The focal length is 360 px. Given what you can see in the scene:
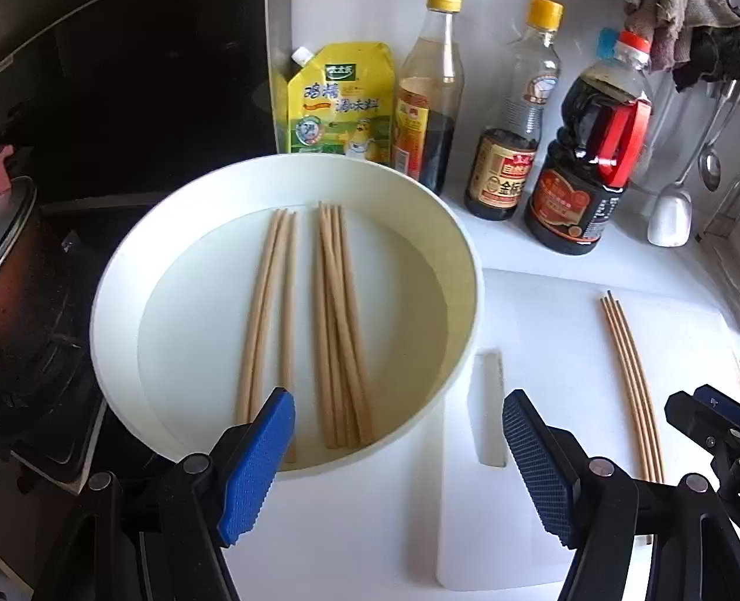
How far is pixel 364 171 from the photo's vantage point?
319 mm

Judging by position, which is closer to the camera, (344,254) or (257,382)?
(257,382)

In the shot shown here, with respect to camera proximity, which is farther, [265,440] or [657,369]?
[657,369]

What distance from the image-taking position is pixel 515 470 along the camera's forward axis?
21.5 centimetres

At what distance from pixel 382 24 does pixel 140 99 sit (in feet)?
0.940

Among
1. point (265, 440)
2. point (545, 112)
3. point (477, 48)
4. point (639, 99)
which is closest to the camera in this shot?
point (265, 440)

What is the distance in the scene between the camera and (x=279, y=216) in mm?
341

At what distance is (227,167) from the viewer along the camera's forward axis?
0.307 m

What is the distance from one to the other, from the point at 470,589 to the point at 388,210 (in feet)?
1.041

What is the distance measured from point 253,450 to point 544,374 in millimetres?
245

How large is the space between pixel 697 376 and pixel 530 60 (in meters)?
0.359

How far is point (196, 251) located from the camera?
0.316 m

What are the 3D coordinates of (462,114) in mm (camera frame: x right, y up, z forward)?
(111, 231, 392)

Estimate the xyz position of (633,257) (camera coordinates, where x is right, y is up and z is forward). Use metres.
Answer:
(0.341, 0.056, 0.372)

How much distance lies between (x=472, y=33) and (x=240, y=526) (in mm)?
446

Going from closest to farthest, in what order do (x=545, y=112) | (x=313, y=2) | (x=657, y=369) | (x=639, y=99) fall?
(x=639, y=99) < (x=657, y=369) < (x=313, y=2) < (x=545, y=112)

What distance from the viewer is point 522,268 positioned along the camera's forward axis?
0.349 m

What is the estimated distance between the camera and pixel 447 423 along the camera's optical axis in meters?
0.239

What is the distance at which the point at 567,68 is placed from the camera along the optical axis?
311mm

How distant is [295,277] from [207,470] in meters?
0.234

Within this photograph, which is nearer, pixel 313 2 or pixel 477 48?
pixel 313 2

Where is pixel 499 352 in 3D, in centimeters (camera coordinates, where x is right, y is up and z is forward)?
(10.3, -4.2, 27.3)

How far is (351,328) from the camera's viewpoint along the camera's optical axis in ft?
0.867
